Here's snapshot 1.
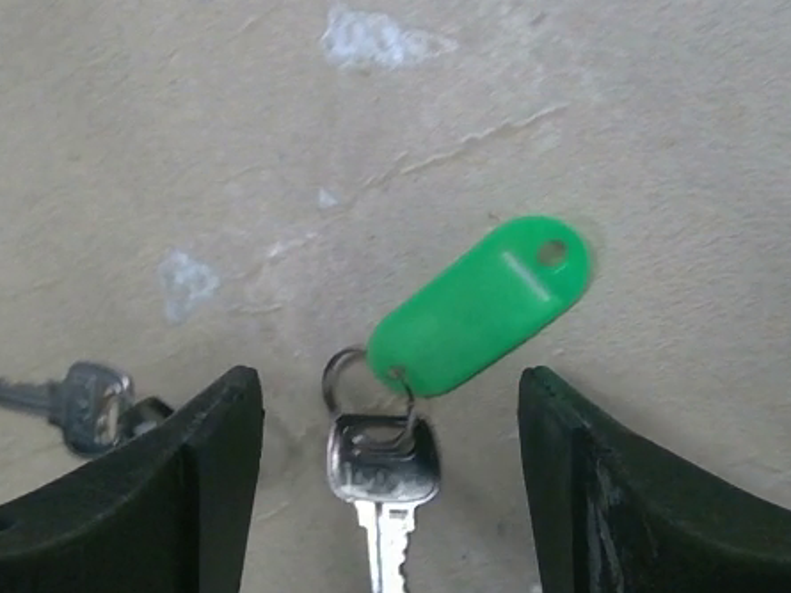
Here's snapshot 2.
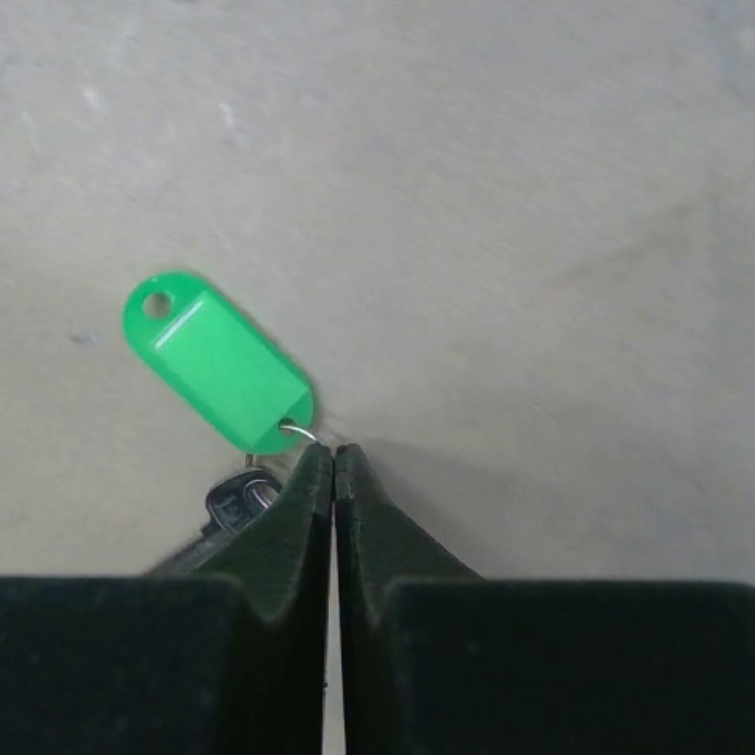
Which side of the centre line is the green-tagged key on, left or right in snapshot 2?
left
